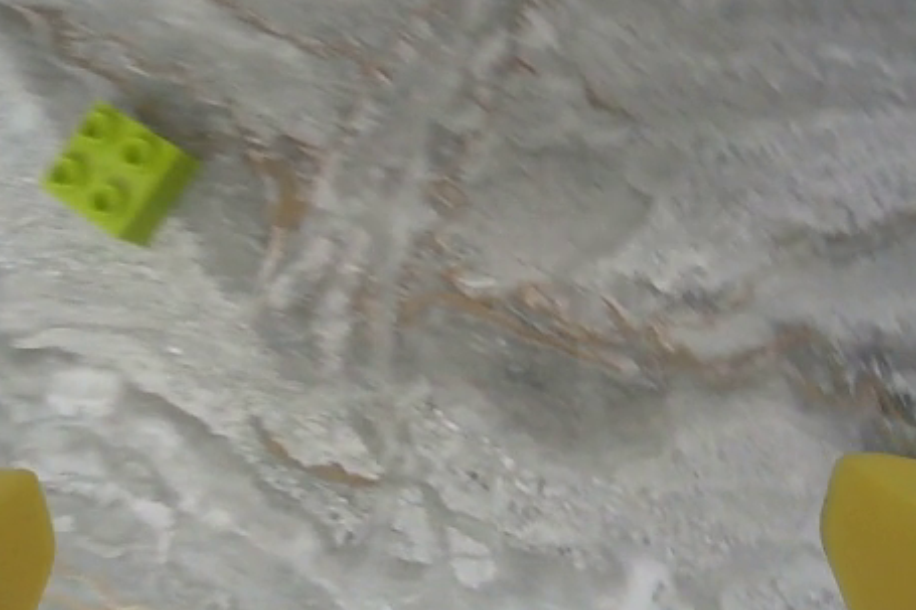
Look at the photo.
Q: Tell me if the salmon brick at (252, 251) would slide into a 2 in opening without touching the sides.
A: No salmon brick in this image
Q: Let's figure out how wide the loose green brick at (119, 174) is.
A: About 1.4 in
